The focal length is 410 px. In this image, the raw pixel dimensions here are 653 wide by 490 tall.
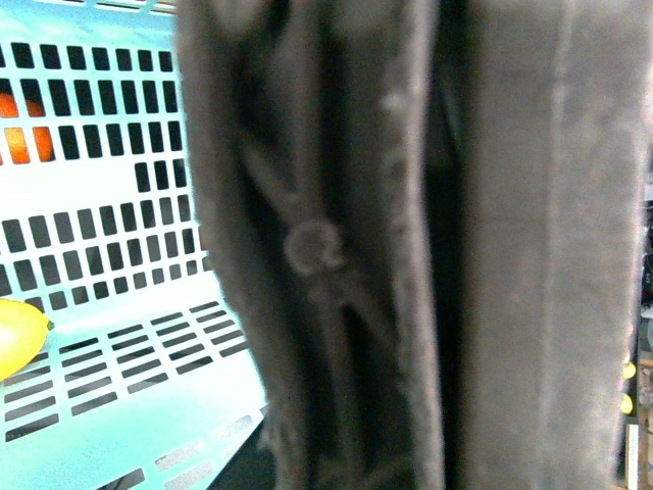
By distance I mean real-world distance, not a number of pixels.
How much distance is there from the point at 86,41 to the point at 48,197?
99 mm

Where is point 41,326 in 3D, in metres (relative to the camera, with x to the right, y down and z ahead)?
(-0.172, 0.046, 0.244)

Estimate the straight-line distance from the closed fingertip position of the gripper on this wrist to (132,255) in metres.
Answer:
0.252

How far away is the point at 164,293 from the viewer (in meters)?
0.319

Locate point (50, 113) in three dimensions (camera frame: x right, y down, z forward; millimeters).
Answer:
(-169, -84, 247)

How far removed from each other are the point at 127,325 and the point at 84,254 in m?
0.060

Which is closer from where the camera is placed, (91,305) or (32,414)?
(32,414)

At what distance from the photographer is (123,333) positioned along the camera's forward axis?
0.295 m

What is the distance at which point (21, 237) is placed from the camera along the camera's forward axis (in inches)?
10.14

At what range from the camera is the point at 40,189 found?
0.254 m

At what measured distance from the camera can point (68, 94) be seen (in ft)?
0.824

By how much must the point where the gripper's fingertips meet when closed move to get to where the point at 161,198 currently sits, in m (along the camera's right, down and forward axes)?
(-0.132, -0.060, 0.202)

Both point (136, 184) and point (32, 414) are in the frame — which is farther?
point (136, 184)

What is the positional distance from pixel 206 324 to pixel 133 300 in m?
0.059

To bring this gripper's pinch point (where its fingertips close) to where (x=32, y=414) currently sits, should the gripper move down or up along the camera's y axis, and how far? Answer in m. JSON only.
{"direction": "down", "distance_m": 0.068}

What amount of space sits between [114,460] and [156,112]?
21.8 cm

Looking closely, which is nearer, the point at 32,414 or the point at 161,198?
the point at 32,414

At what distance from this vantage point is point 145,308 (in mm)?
312

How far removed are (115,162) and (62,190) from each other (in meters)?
0.037

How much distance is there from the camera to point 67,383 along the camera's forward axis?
24.5 cm

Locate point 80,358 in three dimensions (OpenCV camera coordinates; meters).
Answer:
(-0.163, 0.072, 0.268)

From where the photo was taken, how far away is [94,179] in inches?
10.63

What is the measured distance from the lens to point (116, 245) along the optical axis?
0.961ft

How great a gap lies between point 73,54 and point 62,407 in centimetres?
21.0
